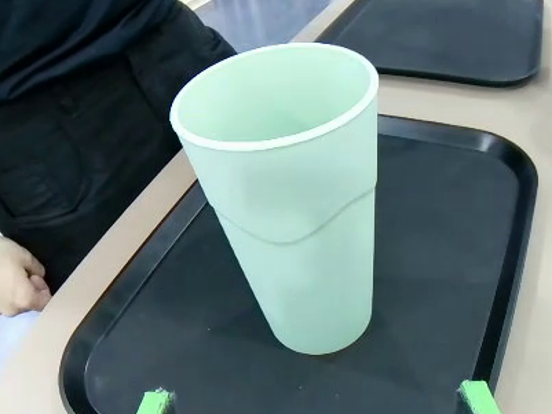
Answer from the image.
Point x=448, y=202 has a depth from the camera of 14in.
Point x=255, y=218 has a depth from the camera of 8in.
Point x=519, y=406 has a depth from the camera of 9in.
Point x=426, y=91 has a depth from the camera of 19in.
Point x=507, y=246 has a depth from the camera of 13in.
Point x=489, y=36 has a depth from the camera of 22in.
